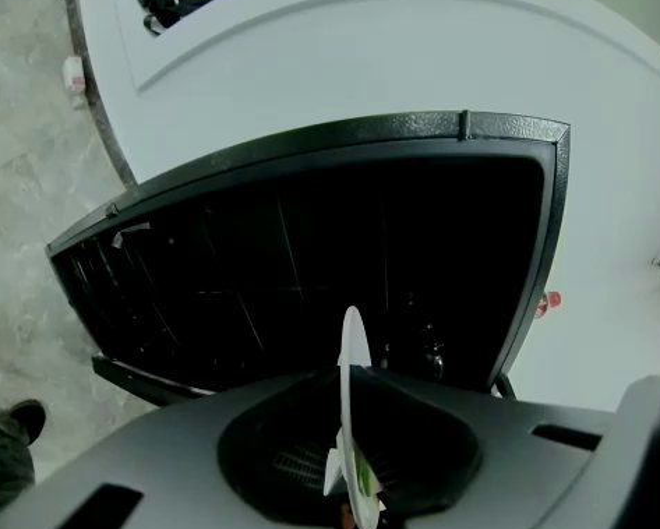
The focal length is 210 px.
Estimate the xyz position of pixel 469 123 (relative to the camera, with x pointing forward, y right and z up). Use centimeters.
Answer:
(12.4, 10.6, 10.9)

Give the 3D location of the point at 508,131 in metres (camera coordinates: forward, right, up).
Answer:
(0.117, 0.141, 0.107)

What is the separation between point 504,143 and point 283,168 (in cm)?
18.2

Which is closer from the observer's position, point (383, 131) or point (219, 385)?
point (383, 131)

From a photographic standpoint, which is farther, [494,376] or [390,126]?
[494,376]

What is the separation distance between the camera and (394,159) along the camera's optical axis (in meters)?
0.147

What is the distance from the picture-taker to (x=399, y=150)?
142 millimetres

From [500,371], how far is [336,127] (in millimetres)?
382

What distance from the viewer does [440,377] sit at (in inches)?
11.51

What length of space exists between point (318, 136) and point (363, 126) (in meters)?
0.035

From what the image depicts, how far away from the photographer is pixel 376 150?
0.475ft

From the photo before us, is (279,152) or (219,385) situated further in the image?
(219,385)

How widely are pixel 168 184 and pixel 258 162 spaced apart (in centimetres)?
10.9

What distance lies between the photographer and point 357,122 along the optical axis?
13.8 cm

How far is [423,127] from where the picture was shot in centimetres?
13.2

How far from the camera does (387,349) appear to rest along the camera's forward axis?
1.183 feet

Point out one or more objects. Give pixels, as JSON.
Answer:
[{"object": "plate", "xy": [353, 344]}]

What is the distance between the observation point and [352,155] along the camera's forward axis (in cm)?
14.9
